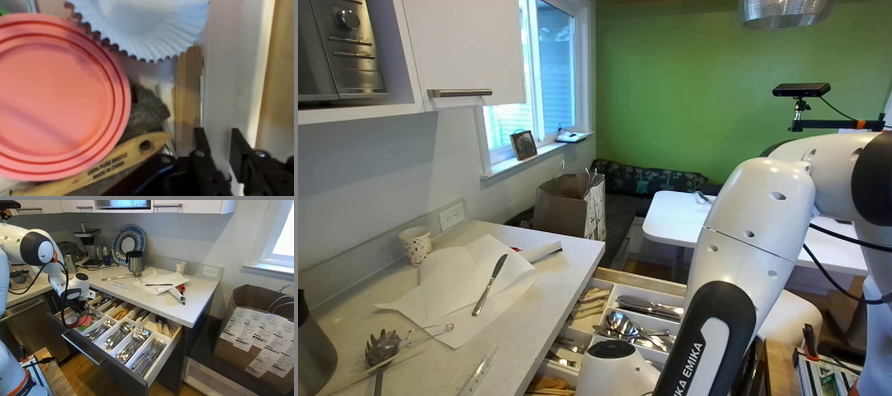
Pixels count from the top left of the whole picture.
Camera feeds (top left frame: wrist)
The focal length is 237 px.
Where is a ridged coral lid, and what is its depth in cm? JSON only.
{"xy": [44, 96], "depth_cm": 13.8}
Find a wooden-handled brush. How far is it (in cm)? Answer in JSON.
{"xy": [92, 175], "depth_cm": 15.4}
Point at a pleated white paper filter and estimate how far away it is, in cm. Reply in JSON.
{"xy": [145, 35], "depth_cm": 14.6}
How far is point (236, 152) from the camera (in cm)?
14.4
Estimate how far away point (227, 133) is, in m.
0.16
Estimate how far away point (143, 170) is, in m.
0.11
